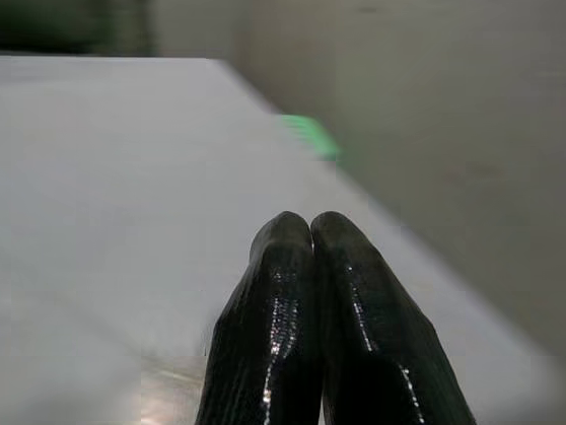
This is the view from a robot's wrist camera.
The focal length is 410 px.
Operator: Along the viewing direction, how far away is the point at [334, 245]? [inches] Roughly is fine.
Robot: Approximately 3 in
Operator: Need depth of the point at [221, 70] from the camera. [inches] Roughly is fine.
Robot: Approximately 31 in
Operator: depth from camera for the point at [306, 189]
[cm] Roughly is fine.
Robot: Approximately 35 cm
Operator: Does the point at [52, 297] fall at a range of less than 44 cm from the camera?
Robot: Yes
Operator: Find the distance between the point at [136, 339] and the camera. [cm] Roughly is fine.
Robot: Approximately 19 cm
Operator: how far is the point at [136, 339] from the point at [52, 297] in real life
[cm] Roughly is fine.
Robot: Approximately 6 cm
